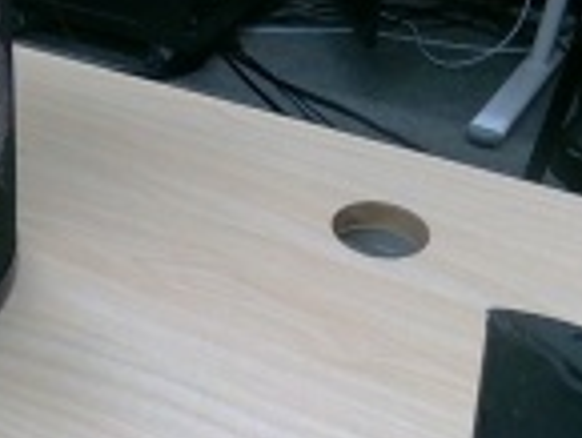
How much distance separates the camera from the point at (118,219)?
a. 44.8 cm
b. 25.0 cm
a. 44.8 cm
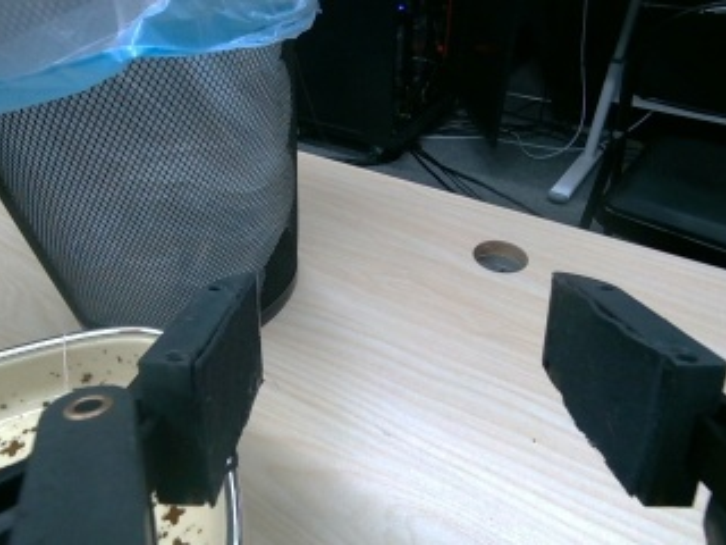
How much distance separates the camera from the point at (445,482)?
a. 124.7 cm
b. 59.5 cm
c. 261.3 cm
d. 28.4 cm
d. 28.4 cm
